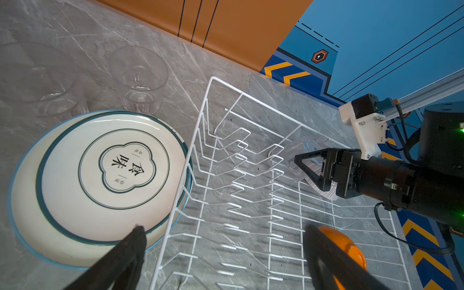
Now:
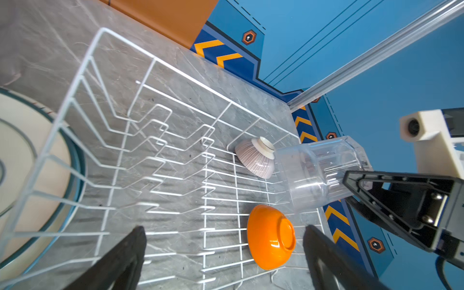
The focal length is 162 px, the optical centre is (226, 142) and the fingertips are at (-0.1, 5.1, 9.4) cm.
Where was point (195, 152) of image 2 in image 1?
[262, 165]
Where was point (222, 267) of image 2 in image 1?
[284, 275]
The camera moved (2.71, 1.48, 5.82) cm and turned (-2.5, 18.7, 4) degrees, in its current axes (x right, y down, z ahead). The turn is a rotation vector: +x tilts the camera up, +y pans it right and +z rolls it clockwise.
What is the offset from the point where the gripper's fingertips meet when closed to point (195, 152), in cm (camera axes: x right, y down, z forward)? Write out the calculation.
Match in image 1: (262, 165)
Lens distortion: small
With the camera's turn undone = (262, 165) rotated by (2.5, -18.7, -4) degrees = (210, 157)
Parallax in x = 210 - 195 = 15 px
Pixels from centre = 210 - 226 = -16 px
Depth = (focal length × move right - pixels from centre × move ahead) / parallax = (162 × 2.71 - (-16) × 5.82) / 15 = (439.02 - (-93.12)) / 15 = 532.14 / 15 = 35.5 cm
Right of the camera ≈ -6.7 cm
Down from the camera ≈ 2.0 cm
Offset = (right, down, depth) - fingertips = (-6.7, 2.0, 35.5) - (-0.1, 5.1, 9.4) = (-6.6, -3.1, 26.1) cm
Would closing now pinch that exact spot? no
